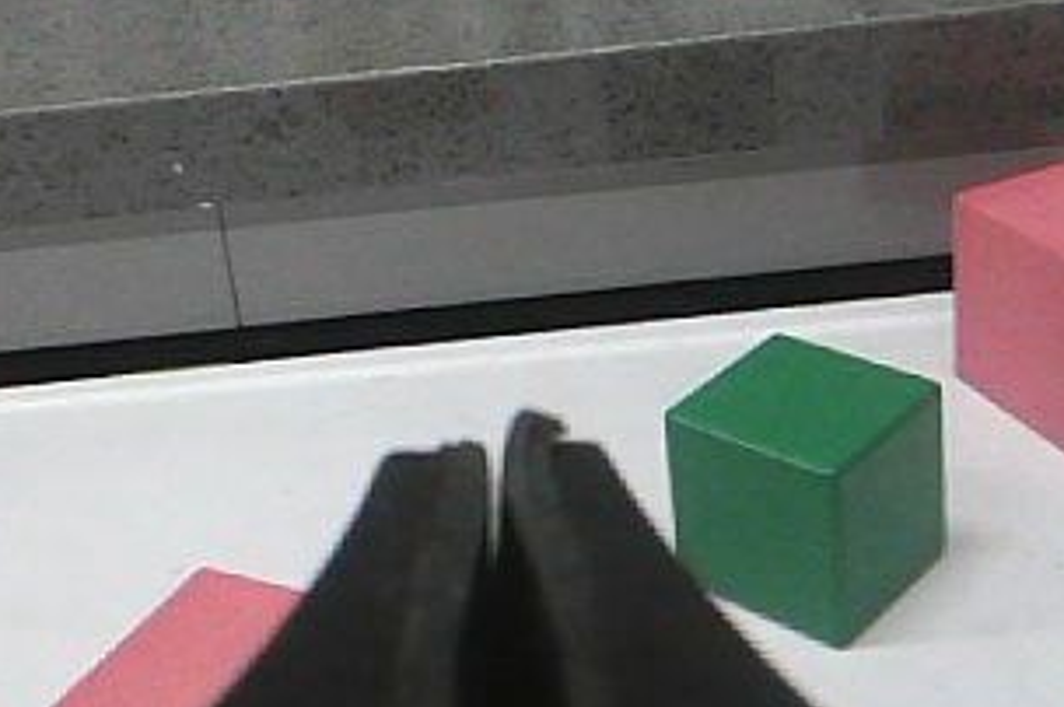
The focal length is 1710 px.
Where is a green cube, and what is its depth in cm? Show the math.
Position in the image: (810, 449)
Endpoints: (805, 344), (805, 631)
Span in the image = 631 - 344 = 287 px
Physical span: about 7.0 cm
Depth = focal length * physical span / span in the image = 1710 * 7.0 / 287 = 41.7 cm
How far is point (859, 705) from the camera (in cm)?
38.9
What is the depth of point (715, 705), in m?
0.082
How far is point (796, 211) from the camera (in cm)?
55.5
